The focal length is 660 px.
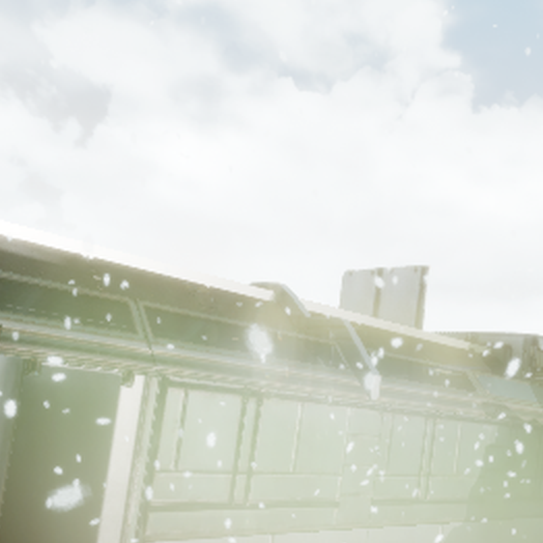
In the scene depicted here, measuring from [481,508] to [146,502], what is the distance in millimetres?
6537

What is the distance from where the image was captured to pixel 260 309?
460 inches

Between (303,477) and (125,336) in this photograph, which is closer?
(125,336)

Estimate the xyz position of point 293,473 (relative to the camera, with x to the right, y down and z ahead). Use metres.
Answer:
(0.31, 2.75, 8.66)

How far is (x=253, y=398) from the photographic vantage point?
8364 millimetres

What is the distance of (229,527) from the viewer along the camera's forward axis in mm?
8015

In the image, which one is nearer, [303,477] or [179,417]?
[179,417]

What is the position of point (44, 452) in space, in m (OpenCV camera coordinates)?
(-2.27, 1.91, 6.98)

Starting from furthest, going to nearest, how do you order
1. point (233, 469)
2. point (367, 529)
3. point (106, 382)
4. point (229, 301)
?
point (229, 301) → point (367, 529) → point (233, 469) → point (106, 382)

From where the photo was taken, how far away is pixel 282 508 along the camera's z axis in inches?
335

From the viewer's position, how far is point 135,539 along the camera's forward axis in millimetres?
7472

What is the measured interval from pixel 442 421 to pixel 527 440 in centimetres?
276

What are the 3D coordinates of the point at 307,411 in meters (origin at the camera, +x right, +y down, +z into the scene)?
(0.52, 1.95, 8.87)

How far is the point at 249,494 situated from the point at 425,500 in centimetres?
355

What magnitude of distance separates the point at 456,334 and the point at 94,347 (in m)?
12.3

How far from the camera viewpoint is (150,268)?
11.1 meters

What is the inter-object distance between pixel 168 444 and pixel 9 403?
179 centimetres

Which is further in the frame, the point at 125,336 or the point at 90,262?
the point at 90,262

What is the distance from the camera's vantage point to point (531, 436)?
1221 cm

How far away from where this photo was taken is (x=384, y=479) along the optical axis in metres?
9.69

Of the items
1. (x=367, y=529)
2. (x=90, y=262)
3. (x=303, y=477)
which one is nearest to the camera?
(x=303, y=477)

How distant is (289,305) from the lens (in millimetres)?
12143

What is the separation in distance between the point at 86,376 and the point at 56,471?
3.35 feet
